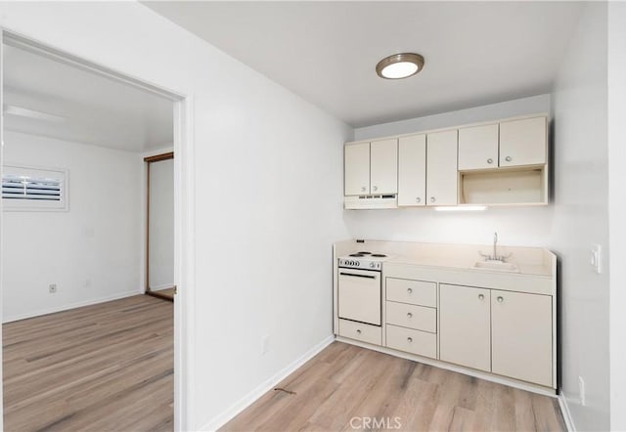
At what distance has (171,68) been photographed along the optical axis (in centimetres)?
173

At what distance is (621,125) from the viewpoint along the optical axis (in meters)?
1.22

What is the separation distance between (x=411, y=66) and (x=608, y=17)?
110cm

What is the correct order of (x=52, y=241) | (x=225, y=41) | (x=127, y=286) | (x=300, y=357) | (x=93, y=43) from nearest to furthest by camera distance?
(x=93, y=43) < (x=225, y=41) < (x=300, y=357) < (x=52, y=241) < (x=127, y=286)

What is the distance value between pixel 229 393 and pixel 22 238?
393cm

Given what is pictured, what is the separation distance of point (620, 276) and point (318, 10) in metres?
1.84

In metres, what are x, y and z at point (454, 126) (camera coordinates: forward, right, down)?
(2.96, 1.37, -0.87)

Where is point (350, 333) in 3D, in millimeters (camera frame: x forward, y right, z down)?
(3197, 394, 1234)

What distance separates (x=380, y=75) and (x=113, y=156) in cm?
461

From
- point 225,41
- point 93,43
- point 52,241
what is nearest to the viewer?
point 93,43

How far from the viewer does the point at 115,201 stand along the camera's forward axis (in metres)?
5.00

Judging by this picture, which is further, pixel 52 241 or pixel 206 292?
pixel 52 241

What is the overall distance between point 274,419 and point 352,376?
0.80 meters

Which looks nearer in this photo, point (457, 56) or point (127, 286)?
point (457, 56)

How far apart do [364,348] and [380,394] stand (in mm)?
803

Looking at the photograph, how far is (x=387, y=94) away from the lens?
9.07 feet

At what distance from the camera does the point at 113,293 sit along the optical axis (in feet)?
16.3

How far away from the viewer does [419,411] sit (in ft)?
6.89

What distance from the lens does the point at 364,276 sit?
3.09 meters

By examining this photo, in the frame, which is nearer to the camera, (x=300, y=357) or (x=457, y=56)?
(x=457, y=56)

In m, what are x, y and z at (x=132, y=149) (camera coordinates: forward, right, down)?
(5.00, -2.96, -1.10)

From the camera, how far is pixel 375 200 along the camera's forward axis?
3.32m

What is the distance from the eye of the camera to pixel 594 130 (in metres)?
1.43
